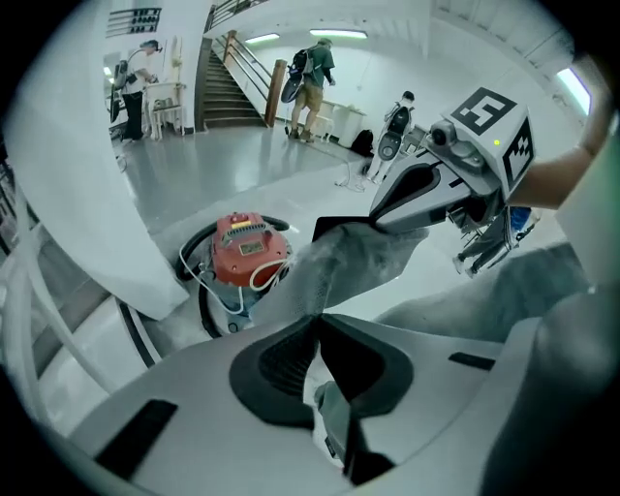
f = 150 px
What's the camera depth reading for point (340, 113)? Measure in inches. Answer in JSON. -> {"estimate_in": 89}
Of the two, point (280, 248) and point (324, 162), which one is farther back? Answer in JSON. -> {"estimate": "point (324, 162)"}
Point (442, 233) or point (384, 196), farther from camera? Answer in JSON. -> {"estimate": "point (442, 233)"}
I need to know if point (281, 171) is closer than 17 inches to the camera. Answer in JSON. -> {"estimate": false}
How much distance lies between point (384, 196) and point (281, 171), point to point? Measure in inches. Answer in JSON. -> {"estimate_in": 42}
Estimate the camera's range to point (200, 200). Measure in inches. Answer in JSON. -> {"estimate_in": 24}
